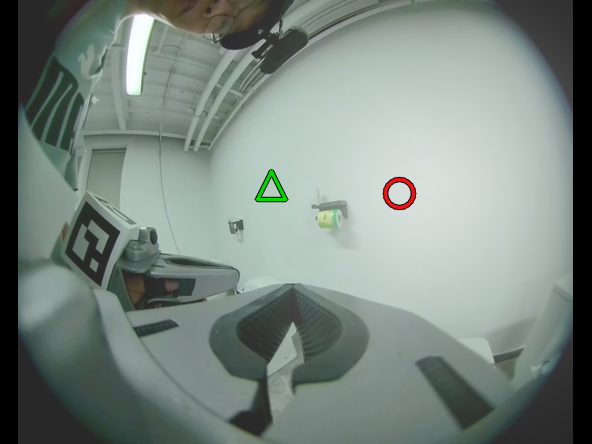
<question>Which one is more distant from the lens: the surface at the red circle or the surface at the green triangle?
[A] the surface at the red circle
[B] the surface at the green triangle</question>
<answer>[B] the surface at the green triangle</answer>
